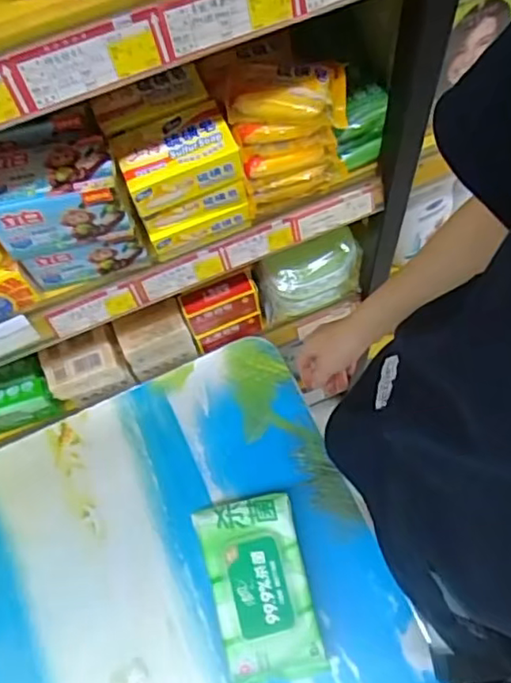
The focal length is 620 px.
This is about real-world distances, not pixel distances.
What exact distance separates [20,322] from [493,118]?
0.464 meters

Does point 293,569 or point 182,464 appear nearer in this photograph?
point 293,569

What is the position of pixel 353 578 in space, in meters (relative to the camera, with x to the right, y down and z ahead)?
(0.119, 0.285, 0.740)

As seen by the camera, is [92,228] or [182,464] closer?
[92,228]

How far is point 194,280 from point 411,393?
0.355 metres

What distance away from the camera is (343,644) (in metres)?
0.712

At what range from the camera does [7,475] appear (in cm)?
81.5

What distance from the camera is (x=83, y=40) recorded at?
38.1 centimetres

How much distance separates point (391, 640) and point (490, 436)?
533 millimetres

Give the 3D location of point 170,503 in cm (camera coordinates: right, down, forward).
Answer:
(-10.7, 20.7, 79.4)

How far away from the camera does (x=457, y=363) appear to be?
11.69 inches

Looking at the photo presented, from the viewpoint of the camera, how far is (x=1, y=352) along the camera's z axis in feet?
2.088

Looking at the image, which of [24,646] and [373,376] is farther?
[24,646]

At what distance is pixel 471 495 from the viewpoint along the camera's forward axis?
1.014 ft

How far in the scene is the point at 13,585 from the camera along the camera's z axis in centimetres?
76.1

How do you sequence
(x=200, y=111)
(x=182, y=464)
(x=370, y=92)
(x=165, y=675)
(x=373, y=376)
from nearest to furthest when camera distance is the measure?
(x=373, y=376), (x=200, y=111), (x=370, y=92), (x=165, y=675), (x=182, y=464)

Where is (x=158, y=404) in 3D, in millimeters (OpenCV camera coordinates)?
(-128, 85, 835)

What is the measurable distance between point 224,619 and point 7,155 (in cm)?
49.9

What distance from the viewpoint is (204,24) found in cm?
39.9

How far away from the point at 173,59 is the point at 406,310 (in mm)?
272

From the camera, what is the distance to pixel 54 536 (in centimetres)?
77.7

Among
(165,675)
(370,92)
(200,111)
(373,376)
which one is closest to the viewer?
(373,376)

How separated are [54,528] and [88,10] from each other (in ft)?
1.988
